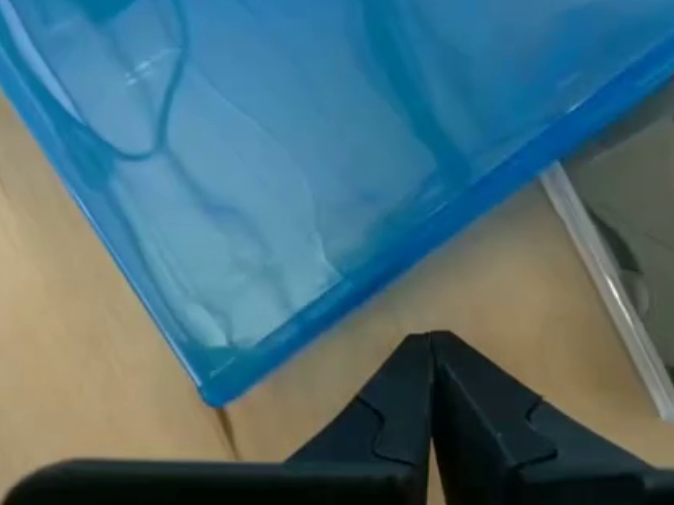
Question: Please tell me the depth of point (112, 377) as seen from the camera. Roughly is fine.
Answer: Approximately 0.10m.

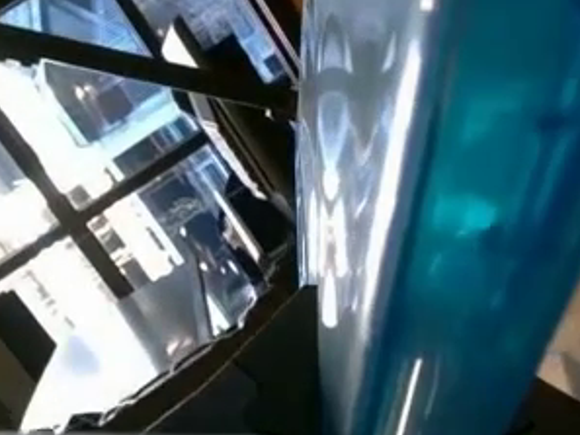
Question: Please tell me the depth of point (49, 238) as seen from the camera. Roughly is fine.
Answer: Approximately 3.46m.

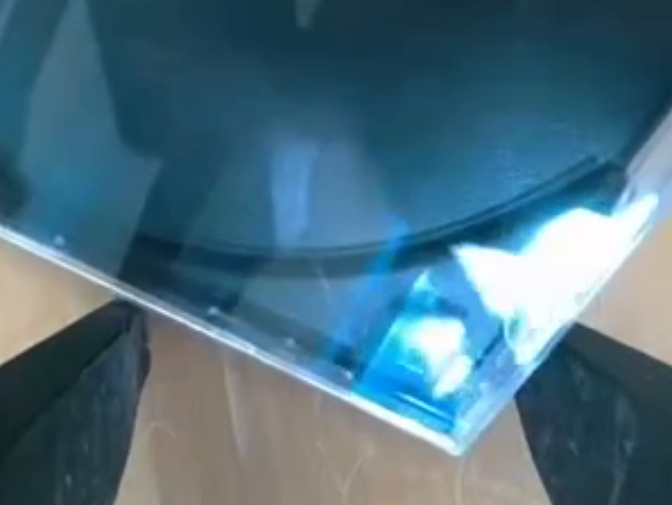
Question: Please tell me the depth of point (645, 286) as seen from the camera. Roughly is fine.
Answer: Approximately 0.11m.

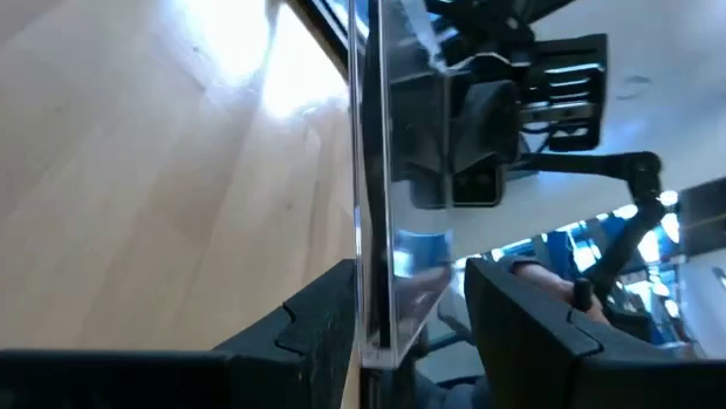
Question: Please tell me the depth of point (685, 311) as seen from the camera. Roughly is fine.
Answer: Approximately 3.50m.

